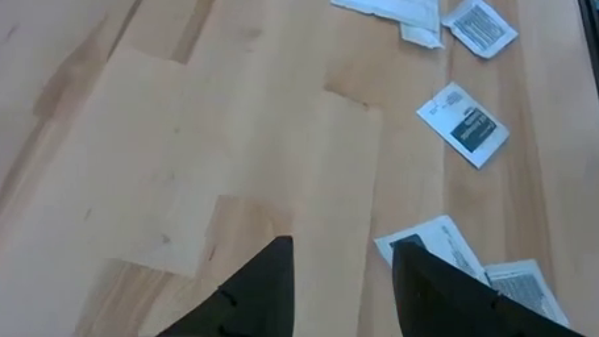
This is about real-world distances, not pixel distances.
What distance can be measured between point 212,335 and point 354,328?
6.73 inches

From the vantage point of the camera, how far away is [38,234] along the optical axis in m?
0.205

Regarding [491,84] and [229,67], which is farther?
[491,84]

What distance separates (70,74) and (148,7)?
0.235ft

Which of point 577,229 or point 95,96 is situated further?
point 577,229

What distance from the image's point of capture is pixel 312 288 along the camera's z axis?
0.725 ft

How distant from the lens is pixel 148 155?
236mm

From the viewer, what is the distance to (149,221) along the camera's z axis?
220 millimetres

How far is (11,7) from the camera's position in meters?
0.263

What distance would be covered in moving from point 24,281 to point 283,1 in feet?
0.794

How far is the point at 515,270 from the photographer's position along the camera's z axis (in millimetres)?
250

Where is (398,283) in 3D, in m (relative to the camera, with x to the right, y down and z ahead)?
(0.023, 0.027, 0.100)

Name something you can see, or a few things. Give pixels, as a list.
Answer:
- square packet (439,245)

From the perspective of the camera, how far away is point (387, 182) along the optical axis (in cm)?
26.3

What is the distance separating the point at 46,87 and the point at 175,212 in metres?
0.104

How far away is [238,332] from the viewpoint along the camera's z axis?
0.061 metres

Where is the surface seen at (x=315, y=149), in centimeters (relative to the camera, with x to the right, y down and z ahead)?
(1.0, -1.2, 26.3)

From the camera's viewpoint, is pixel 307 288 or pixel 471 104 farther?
pixel 471 104
